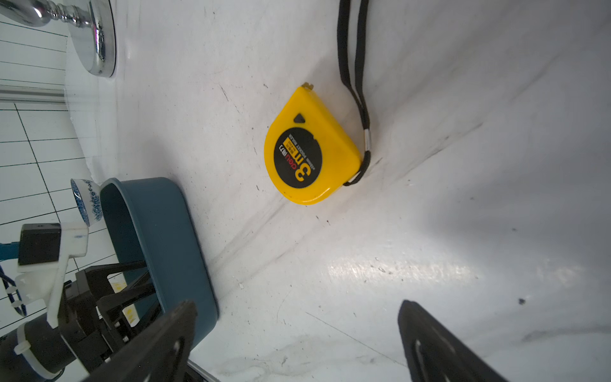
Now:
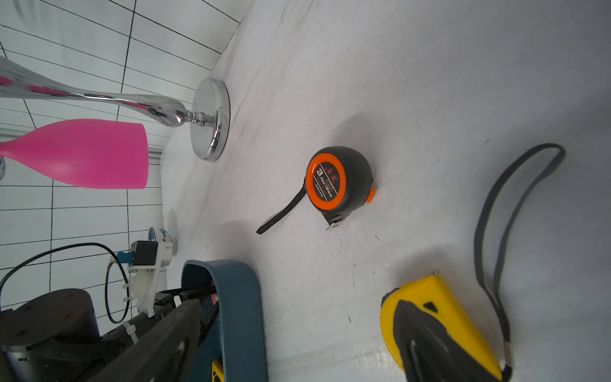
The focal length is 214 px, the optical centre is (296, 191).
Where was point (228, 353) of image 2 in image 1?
[153, 258]
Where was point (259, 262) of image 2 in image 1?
[178, 171]
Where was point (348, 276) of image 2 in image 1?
[249, 143]
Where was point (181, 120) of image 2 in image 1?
[44, 16]
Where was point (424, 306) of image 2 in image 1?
[294, 120]
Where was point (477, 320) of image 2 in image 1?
[350, 129]
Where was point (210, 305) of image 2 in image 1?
[133, 224]
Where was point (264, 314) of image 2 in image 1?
[194, 222]
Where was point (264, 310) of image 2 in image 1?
[194, 218]
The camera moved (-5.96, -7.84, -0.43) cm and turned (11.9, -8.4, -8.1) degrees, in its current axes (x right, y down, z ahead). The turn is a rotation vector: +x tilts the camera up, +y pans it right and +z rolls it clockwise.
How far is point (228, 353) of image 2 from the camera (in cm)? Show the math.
Match in image 1: (153, 258)
Lens distortion: small, but non-square pixels can throw off triangulation
Estimated depth ≈ 25.7 cm
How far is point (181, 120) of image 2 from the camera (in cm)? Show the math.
Match in image 1: (44, 16)
Lens distortion: small, but non-square pixels can throw off triangulation
Estimated depth ≈ 38.7 cm
